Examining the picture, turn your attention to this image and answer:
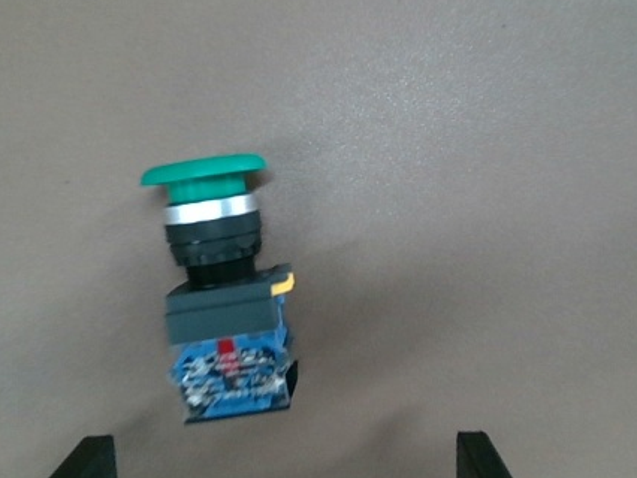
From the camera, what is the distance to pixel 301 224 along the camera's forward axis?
0.200m

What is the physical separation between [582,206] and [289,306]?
0.352 feet

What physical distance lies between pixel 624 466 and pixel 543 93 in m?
0.134

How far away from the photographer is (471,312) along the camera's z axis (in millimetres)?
200

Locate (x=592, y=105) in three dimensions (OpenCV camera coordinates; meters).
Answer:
(0.095, -0.046, 0.197)

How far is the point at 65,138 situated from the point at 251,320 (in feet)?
0.305

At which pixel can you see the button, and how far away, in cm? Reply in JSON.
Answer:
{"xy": [220, 298], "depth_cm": 17.5}

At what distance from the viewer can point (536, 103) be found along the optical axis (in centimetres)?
19.7

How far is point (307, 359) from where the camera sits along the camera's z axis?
20.2 centimetres

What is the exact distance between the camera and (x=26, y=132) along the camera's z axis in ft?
0.653

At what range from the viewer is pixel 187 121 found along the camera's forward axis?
19.8 centimetres

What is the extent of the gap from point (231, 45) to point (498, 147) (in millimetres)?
98

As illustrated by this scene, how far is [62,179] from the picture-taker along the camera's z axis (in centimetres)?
20.0

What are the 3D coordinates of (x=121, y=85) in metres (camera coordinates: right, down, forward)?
(-0.067, -0.053, 0.198)

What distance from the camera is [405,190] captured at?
19.9 cm
